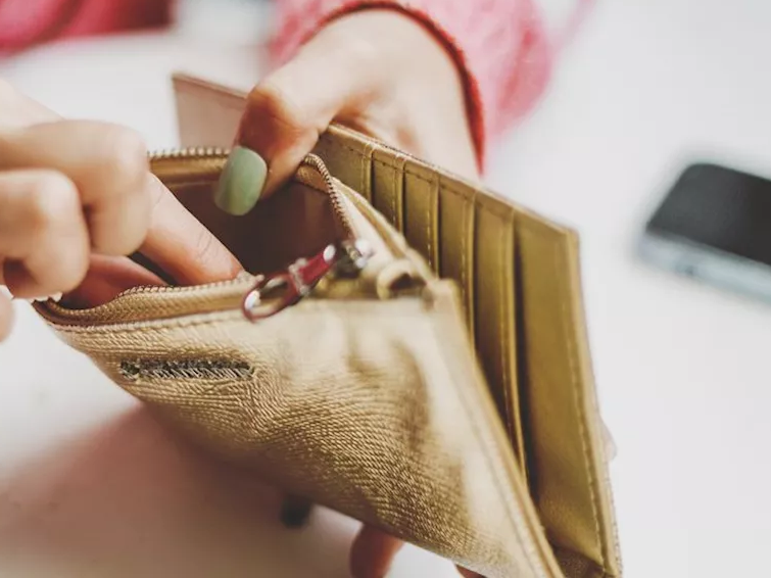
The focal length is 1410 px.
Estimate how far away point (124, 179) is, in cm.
31.5
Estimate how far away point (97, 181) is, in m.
0.32
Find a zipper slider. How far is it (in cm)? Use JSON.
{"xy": [304, 278], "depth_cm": 31.0}
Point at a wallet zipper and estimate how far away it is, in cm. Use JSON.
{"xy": [258, 289], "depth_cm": 31.4}
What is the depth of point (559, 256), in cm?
29.9
